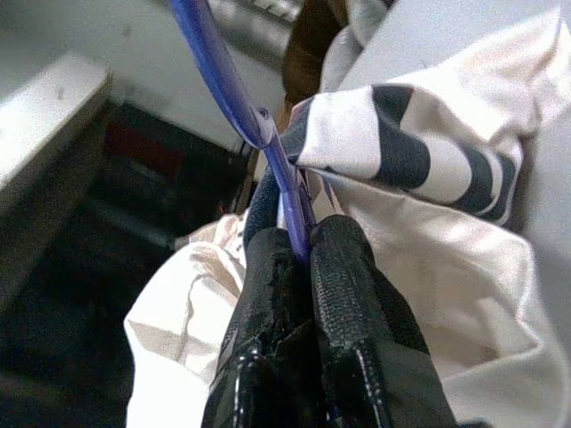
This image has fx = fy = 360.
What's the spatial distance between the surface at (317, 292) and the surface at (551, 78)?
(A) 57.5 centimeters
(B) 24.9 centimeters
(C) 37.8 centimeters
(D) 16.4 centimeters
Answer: (B)
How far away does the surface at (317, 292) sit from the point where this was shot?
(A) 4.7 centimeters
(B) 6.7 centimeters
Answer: (B)
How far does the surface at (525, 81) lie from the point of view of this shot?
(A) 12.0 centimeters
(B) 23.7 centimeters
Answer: (B)
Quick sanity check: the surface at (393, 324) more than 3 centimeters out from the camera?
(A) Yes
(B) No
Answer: (A)
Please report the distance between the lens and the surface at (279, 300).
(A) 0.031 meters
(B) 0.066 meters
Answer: (B)
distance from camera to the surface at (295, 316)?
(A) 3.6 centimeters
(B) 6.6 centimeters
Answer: (B)
